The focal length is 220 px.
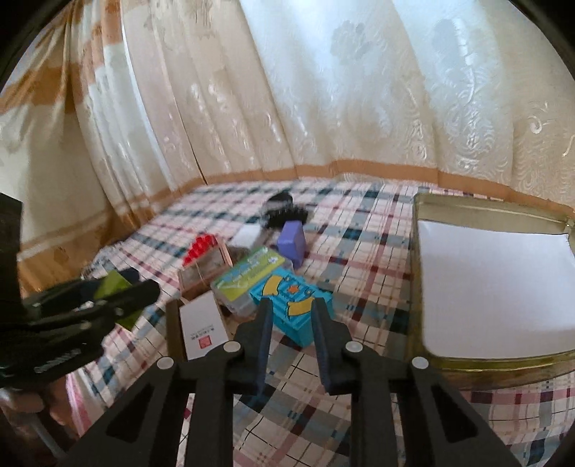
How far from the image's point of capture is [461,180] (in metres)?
0.28

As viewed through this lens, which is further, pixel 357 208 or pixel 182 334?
pixel 357 208

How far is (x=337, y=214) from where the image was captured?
31.4cm

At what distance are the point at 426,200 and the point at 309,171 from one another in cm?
26.2

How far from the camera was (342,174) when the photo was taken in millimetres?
419

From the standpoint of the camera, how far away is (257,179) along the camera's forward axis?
51.3cm

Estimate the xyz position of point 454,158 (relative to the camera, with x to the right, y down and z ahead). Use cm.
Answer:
(27.1, -14.7, 26.8)

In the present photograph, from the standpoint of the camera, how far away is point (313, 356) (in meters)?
0.16

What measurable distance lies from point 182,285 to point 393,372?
0.787ft

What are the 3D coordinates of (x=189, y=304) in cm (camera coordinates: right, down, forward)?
(-9.9, 5.6, 19.8)

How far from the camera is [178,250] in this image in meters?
0.34

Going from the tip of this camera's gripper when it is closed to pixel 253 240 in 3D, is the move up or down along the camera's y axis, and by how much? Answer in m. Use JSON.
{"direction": "up", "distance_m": 0.045}

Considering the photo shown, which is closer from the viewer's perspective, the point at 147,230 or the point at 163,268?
the point at 163,268

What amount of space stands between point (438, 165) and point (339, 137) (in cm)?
19.0

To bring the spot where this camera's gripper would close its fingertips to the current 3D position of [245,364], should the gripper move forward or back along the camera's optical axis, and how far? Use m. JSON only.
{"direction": "back", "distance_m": 0.058}

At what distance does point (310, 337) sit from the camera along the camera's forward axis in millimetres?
166

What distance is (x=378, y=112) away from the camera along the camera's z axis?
29.1 cm

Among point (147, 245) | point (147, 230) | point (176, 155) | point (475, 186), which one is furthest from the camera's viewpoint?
point (176, 155)

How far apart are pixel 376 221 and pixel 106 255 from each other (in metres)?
0.61

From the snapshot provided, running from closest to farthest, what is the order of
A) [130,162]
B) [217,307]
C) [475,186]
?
[217,307] → [475,186] → [130,162]

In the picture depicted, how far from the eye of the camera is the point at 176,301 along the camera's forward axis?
8.29 inches

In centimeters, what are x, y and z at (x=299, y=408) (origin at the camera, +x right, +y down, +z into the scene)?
(0.7, 11.5, 12.7)

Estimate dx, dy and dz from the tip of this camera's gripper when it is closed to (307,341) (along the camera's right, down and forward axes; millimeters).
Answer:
(13, 39, 37)

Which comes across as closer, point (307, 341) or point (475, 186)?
point (307, 341)

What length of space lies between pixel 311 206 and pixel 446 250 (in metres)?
0.22

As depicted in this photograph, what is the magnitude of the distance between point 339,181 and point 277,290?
297mm

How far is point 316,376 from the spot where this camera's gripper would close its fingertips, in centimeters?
6.6
